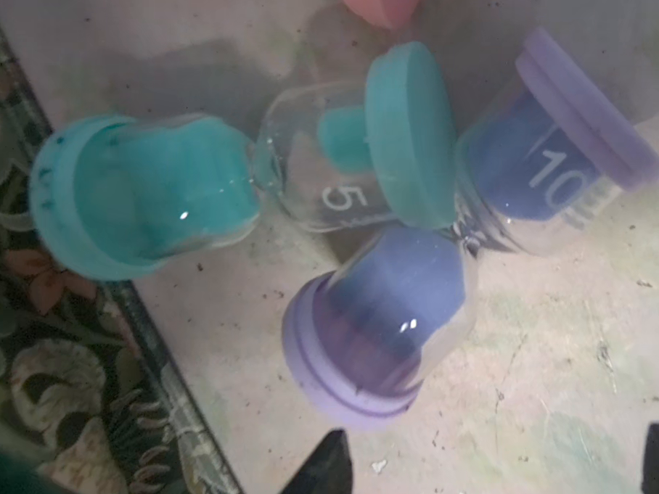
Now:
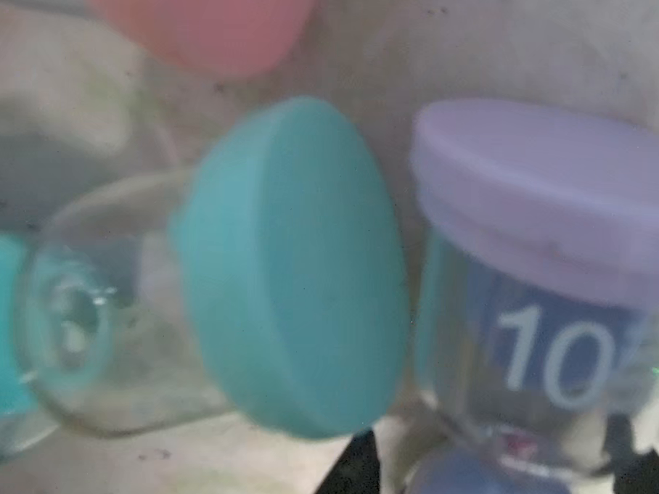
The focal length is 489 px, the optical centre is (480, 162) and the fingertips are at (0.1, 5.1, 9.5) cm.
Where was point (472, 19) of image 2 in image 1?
[514, 11]
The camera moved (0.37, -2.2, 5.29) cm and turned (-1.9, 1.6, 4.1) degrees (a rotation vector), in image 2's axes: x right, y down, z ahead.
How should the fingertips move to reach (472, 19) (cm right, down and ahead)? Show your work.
Match in image 1: (514, 11)
Lens distortion: small, but non-square pixels can throw off triangulation
Estimated depth: about 8.2 cm
Right of the camera: about -0.1 cm
Down from the camera: about -2.2 cm
Offset = (right, down, depth) - fingertips = (-0.1, -2.2, 8.2) - (0.1, 5.1, 9.5) = (-0.2, -7.3, -1.3) cm
Would closing now pinch that exact spot? no
